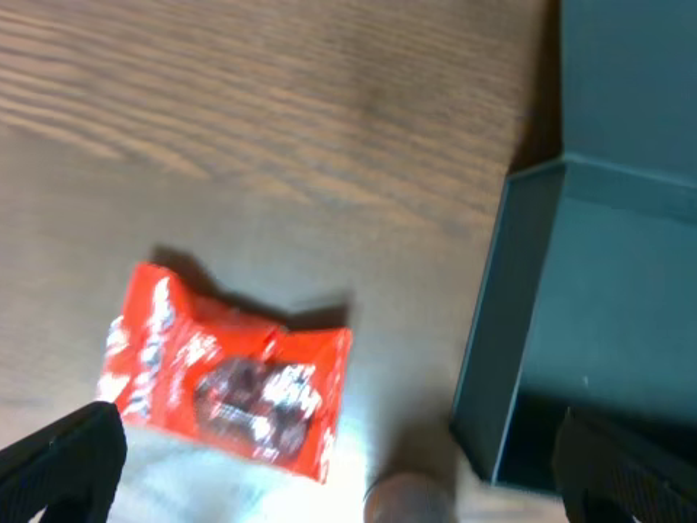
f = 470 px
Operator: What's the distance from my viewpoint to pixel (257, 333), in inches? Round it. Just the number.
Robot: 12
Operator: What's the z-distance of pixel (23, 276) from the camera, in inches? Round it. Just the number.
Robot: 13
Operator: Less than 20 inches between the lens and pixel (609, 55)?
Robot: yes
